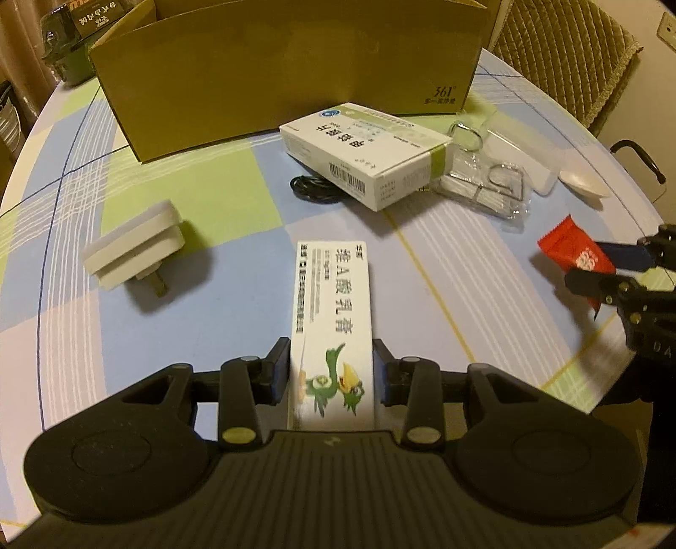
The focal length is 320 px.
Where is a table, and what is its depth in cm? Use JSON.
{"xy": [220, 295], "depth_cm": 17.7}
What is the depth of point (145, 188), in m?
0.22
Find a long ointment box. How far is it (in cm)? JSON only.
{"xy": [332, 320], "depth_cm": 14.2}
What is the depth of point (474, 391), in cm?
7.6
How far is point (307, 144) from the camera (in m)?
0.20
